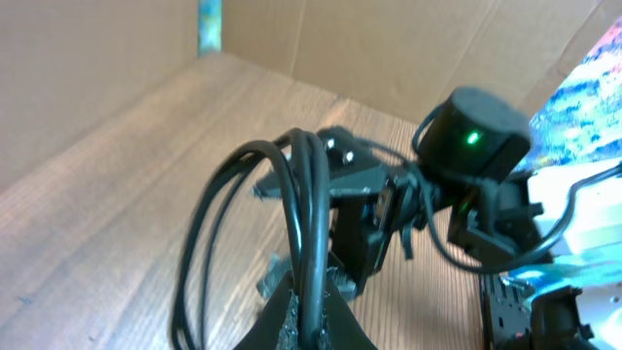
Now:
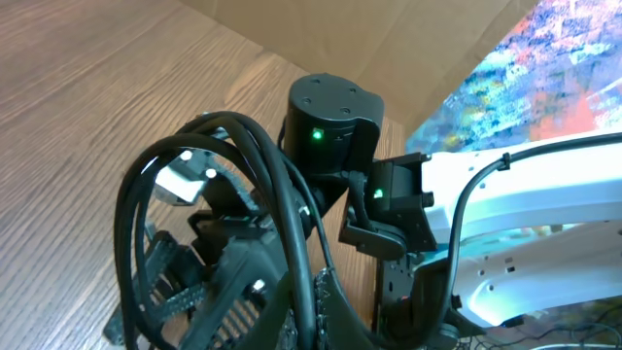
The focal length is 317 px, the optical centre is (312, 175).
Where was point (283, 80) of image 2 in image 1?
[359, 122]
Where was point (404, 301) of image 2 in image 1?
[520, 338]
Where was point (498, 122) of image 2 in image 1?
[598, 136]
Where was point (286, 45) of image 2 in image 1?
[358, 90]
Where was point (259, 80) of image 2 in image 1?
[337, 125]
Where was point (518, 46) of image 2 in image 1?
[611, 54]
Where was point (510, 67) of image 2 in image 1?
[605, 77]
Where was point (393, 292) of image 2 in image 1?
[504, 328]
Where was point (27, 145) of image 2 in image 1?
[165, 202]
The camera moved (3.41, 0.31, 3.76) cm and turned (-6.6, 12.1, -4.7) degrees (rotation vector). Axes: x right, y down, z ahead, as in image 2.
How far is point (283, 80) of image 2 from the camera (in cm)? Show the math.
Match in image 1: (359, 122)
Lens distortion: small
With the camera's turn undone = (359, 122) rotated by (6.6, -12.1, 4.7) degrees = (298, 86)
Disparity in x = 298 - 283 = 15 px
Pixels from centre = 298 - 312 = -14 px
Depth = (focal length · move right - pixels from centre · move ahead) / disparity = (317 · 3.41 - (-14) · 3.76) / 15 = (1080.97 - (-52.64)) / 15 = 1133.61 / 15 = 75.6 cm
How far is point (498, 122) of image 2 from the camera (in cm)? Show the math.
Match in image 1: (598, 136)
Lens distortion: small
With the camera's turn undone = (598, 136) rotated by (6.6, -12.1, 4.7) degrees = (501, 125)
Disparity in x = 501 - 498 = 3 px, too small to triangulate
Estimated depth ≈ 79.7 cm
